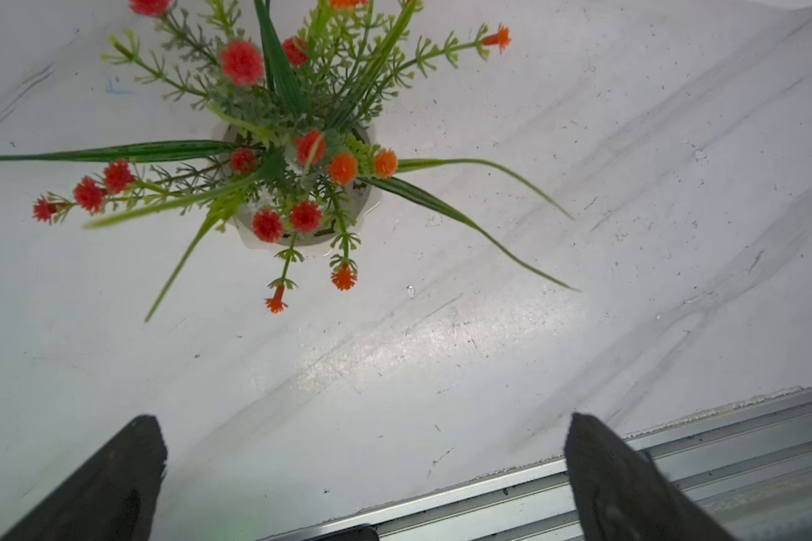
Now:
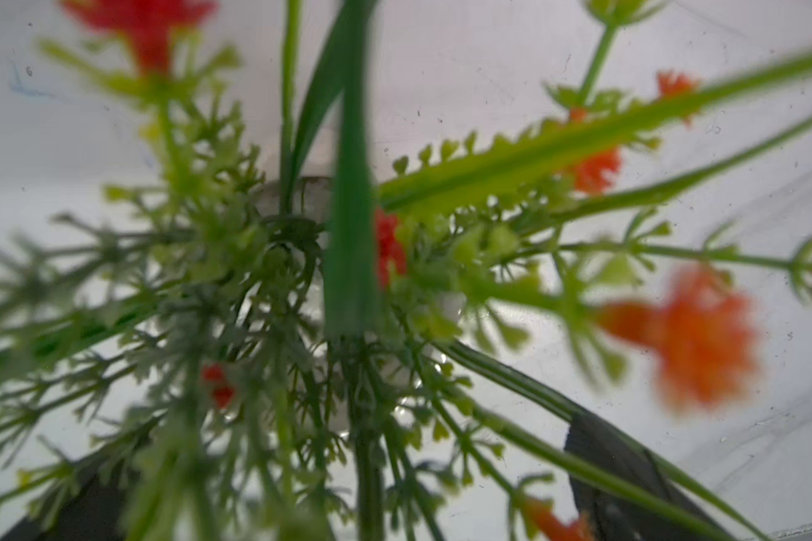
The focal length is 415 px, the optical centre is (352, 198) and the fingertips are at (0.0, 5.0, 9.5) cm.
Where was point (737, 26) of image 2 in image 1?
out of view
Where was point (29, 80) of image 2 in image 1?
[117, 85]
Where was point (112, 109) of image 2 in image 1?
[167, 97]
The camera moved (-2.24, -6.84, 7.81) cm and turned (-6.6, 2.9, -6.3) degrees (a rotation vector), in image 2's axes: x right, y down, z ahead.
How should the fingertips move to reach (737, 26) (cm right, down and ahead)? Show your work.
Same point in image 1: out of view, so can't triangulate
Estimated depth ≈ 20.0 cm
Right of the camera ≈ 18.6 cm
Down from the camera ≈ -7.8 cm
From the fingertips = (right, down, depth) - fingertips = (18.6, -7.8, 20.0) - (0.0, 5.0, 9.5) = (18.6, -12.8, 10.5) cm
Would the fingertips close on that exact spot? no
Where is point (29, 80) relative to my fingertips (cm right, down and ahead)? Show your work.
Same point in image 1: (117, 85)
Lens distortion: small
With the camera's turn undone = (117, 85) rotated by (6.6, -2.9, 6.3) degrees = (95, -1)
Shift in y = -1 - 80 = -81 px
Pixels from centre = -1 - 198 = -199 px
Depth = (focal length × move down - pixels from centre × move ahead) / shift = (415 × (-6.84) - (-199) × 7.81) / (-81) = (-2838.6 - (-1554.19)) / (-81) = -1284.41 / (-81) = 15.9 cm
Right of the camera ≈ -12.4 cm
Down from the camera ≈ -4.3 cm
From the fingertips = (right, down, depth) - fingertips = (-12.4, -4.3, 15.9) - (0.0, 5.0, 9.5) = (-12.4, -9.3, 6.4) cm
Would the fingertips close on that exact spot? no
